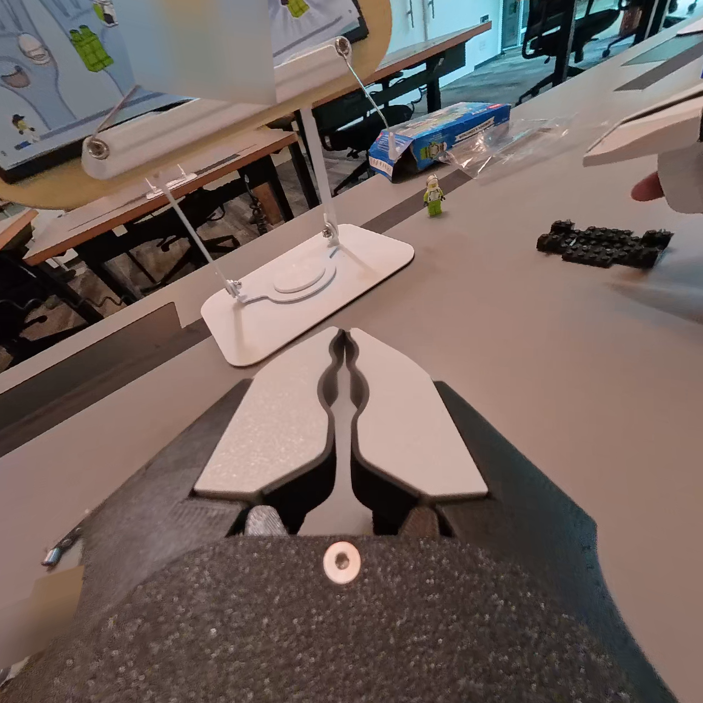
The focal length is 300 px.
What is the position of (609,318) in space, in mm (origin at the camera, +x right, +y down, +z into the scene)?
(171, -22, 205)

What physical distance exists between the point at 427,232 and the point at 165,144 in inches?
10.24

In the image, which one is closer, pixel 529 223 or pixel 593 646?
pixel 593 646

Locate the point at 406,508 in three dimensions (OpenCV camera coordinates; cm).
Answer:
(1.2, 3.4, 6.6)

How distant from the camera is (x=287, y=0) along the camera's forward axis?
0.730 ft

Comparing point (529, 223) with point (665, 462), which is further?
point (529, 223)

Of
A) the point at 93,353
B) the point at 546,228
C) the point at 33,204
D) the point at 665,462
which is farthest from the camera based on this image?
the point at 93,353

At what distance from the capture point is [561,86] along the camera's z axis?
25.26 inches

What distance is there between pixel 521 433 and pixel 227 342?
262 millimetres

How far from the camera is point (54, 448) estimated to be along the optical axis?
0.883 ft

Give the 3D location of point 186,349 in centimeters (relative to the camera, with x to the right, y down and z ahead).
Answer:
(-17.6, -0.2, 32.2)

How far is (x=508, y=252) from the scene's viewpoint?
0.285 metres

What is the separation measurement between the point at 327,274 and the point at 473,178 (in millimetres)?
259

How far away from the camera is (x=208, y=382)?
0.275m

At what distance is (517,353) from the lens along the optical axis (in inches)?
8.11

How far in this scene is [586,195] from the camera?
314 mm

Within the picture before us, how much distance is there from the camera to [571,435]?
16.2 cm

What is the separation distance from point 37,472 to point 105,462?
0.071 m

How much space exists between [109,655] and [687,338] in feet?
0.896

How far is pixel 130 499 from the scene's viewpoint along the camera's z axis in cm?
6.0

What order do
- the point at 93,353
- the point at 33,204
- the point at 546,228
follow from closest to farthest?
the point at 33,204 < the point at 546,228 < the point at 93,353

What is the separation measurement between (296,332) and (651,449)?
0.246 metres

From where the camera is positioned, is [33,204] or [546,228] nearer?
[33,204]
